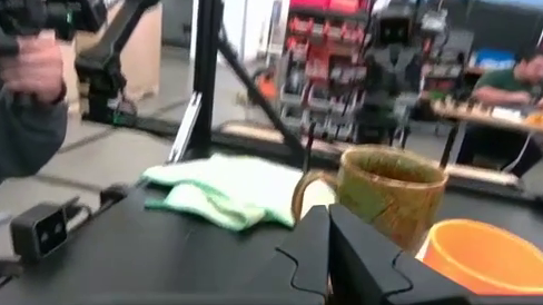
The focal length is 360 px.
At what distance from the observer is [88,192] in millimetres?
2287

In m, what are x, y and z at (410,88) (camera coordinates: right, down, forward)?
(0.183, -0.084, 0.465)

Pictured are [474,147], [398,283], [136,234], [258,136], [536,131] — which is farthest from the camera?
[474,147]

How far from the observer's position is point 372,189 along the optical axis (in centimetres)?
30.7

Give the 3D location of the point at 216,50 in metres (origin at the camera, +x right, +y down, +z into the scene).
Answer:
(-0.110, -0.206, 0.737)

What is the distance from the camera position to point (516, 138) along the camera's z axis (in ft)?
8.306

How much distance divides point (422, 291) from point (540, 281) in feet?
0.851

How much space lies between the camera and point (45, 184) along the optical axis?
2.316 metres

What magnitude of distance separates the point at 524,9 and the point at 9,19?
4816 mm

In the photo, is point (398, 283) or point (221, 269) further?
point (221, 269)

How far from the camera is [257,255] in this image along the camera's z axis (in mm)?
445

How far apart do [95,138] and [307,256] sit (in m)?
3.463

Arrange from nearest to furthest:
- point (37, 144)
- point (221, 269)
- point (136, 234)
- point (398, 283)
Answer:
point (398, 283) < point (221, 269) < point (136, 234) < point (37, 144)

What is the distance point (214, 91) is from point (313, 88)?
6.122 ft

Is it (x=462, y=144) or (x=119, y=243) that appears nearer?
(x=119, y=243)

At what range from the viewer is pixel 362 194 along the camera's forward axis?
314mm

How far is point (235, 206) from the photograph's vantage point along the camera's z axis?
0.518m

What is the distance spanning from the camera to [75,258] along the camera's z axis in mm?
400

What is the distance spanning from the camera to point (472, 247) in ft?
0.956

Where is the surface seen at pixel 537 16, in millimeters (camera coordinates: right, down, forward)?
(2964, -1516, 3817)

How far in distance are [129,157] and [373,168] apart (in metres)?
2.776

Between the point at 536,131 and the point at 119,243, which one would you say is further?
the point at 536,131

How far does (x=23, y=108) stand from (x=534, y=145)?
10.150 feet
